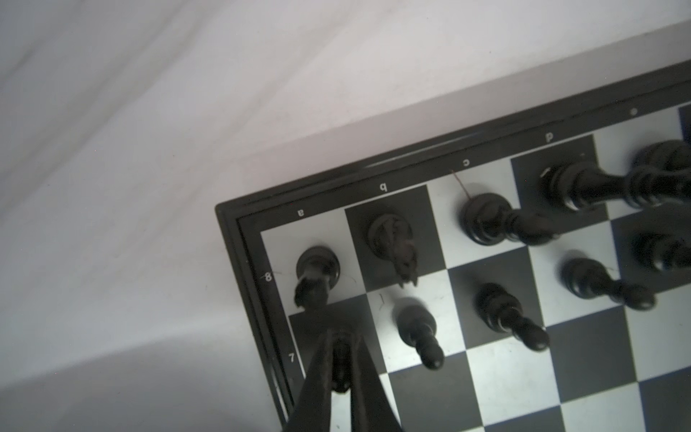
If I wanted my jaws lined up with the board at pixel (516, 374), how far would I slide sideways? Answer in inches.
It comes to 3.1 inches to the right.
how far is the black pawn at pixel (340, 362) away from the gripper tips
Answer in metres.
0.007 metres in a straight line.
